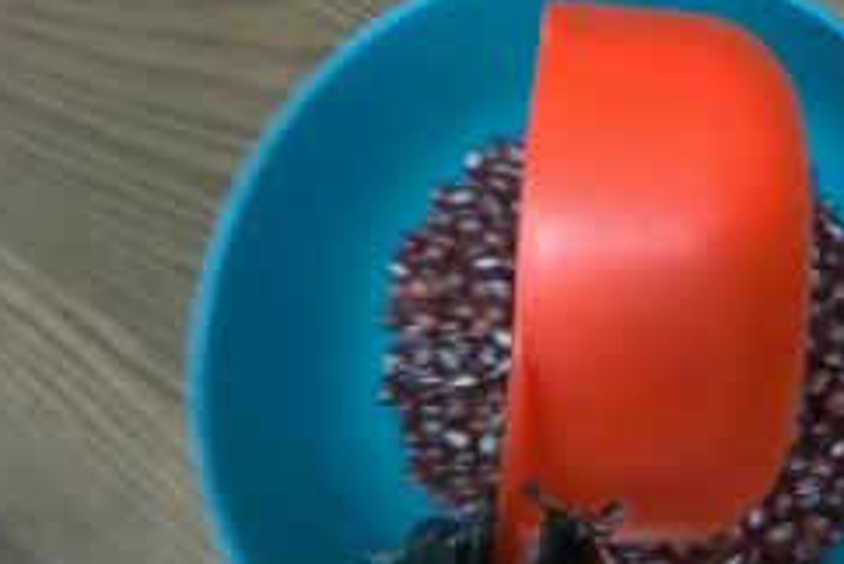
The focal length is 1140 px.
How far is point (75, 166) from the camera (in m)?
0.39
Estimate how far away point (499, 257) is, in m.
0.28
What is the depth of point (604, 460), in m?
0.12
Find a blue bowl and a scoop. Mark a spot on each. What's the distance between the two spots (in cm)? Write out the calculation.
Blue bowl: pixel (418, 89), depth ≈ 26.8 cm
Scoop: pixel (667, 159), depth ≈ 11.6 cm
Difference across the image ≈ 4.4 cm
Depth difference = 26.8 − 11.6 = 15.2 cm
Distance = √(difference across the image² + depth difference²) = √(4.4² + 15.2²) = 15.8 cm
